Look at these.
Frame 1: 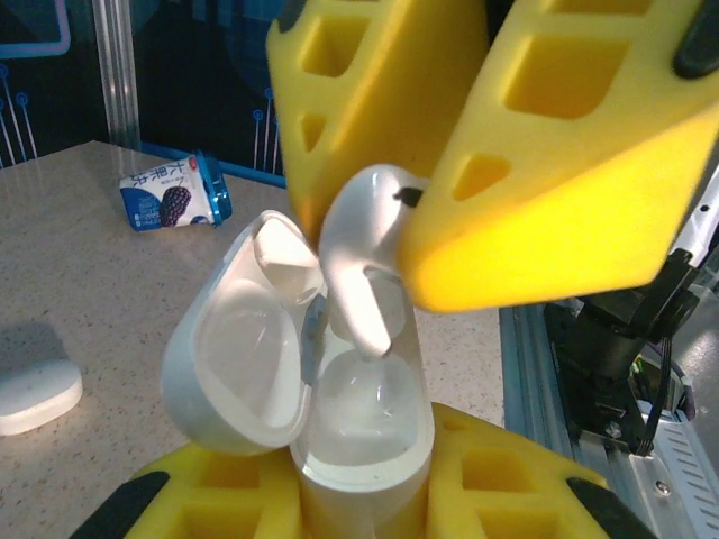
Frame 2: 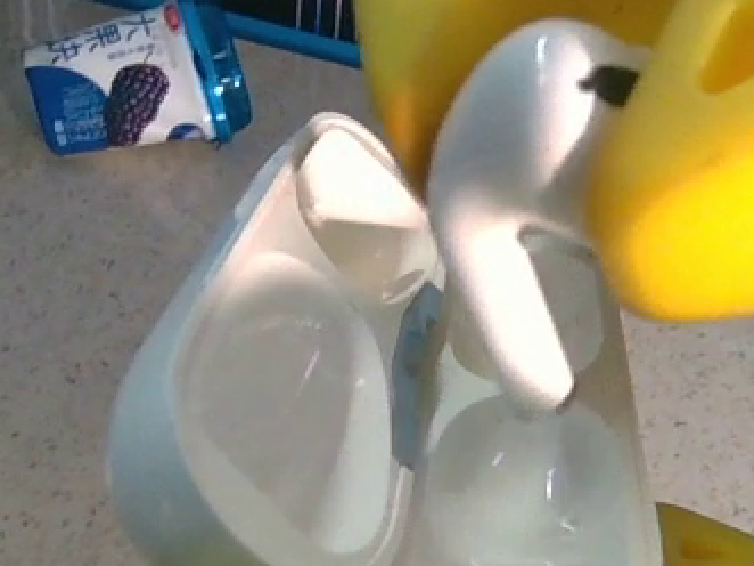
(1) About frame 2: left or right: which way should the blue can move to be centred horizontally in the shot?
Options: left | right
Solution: right
